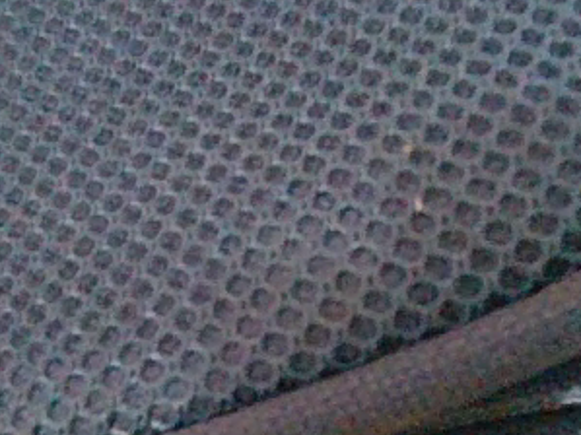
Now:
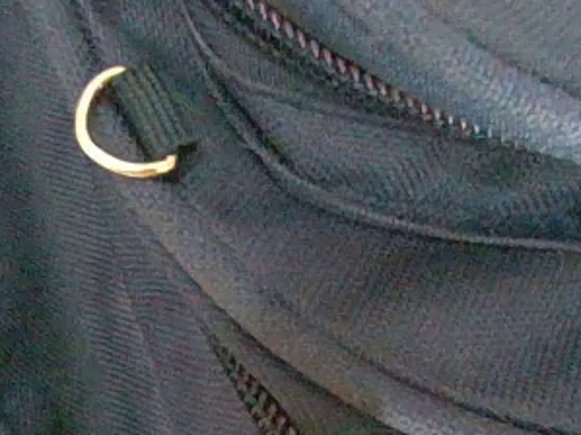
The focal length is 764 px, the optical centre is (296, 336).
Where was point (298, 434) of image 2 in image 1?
moved
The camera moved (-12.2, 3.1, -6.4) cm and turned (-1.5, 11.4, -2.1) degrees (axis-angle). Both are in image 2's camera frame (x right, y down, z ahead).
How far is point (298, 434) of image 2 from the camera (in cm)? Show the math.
Same point in image 1: it moved, so can't triangulate
Depth by eye ≈ 9.1 cm
